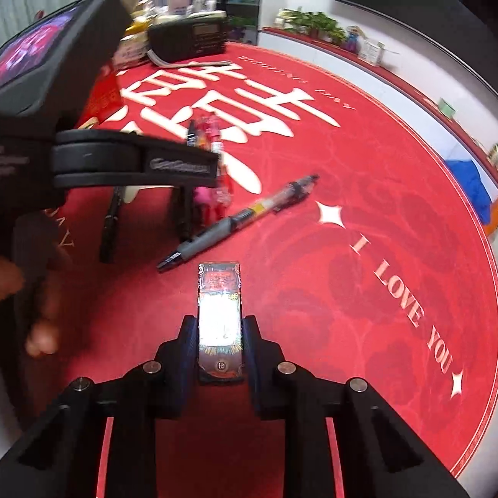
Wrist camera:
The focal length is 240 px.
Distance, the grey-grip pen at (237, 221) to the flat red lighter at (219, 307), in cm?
Just about 5.9 centimeters.

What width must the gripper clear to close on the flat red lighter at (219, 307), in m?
About 0.022 meters across.

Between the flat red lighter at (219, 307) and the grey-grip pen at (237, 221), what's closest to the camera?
That's the flat red lighter.

